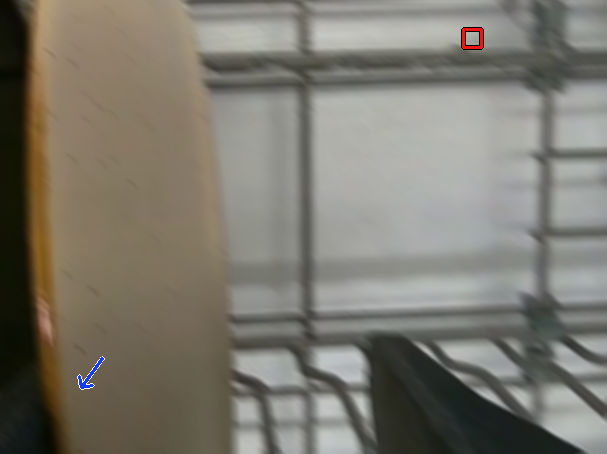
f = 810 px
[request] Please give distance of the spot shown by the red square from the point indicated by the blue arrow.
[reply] about 0.264 m
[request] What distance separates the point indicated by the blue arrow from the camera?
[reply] about 0.104 m
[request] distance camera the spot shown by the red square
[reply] about 0.330 m
